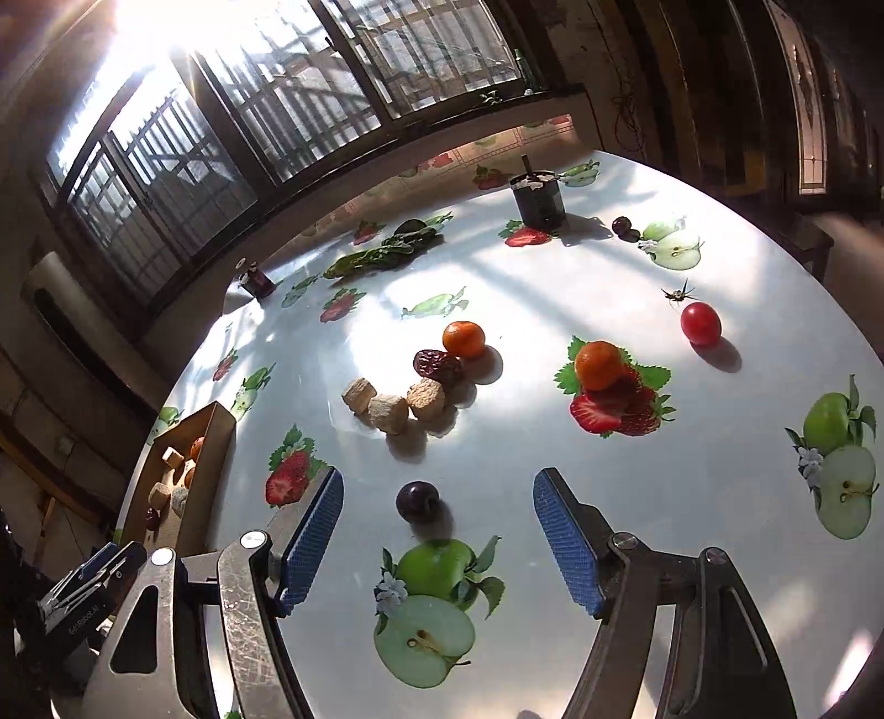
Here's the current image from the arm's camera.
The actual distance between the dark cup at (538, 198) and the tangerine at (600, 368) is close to 256 mm.
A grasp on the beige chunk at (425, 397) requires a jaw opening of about 26 mm.
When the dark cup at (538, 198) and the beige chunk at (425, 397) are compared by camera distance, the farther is the dark cup.
